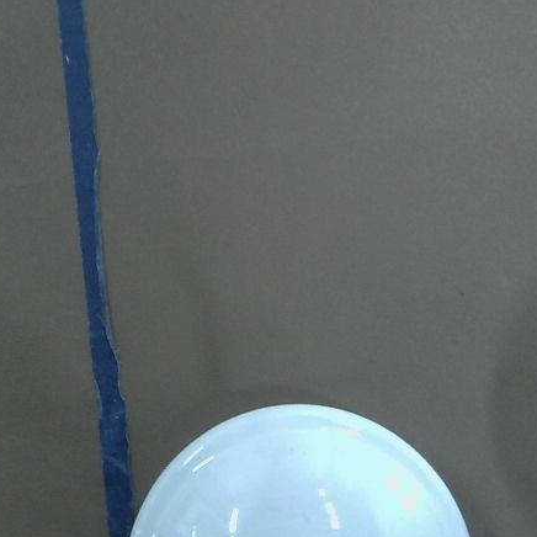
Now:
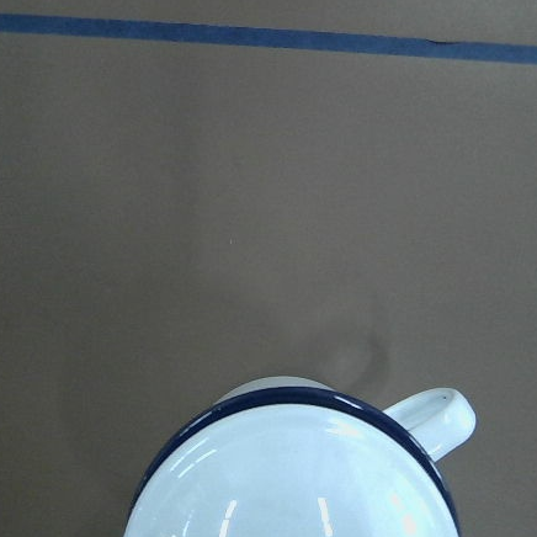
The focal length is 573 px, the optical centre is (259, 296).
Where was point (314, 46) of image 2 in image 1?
out of view
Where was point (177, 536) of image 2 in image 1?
moved
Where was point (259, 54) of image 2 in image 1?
out of view
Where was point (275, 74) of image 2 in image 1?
out of view
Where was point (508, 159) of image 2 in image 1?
out of view
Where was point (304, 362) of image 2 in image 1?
out of view
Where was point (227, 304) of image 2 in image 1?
out of view
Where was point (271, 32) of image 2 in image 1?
out of view
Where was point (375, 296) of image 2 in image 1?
out of view
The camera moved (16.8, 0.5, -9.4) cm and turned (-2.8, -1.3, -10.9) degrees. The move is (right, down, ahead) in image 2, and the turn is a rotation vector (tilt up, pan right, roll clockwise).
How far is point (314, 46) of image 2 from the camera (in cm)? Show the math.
Match in image 1: out of view, so can't triangulate
Depth by eye: about 29.4 cm
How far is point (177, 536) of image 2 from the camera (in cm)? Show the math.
Match in image 1: it moved, so can't triangulate
Depth by eye: about 16.2 cm
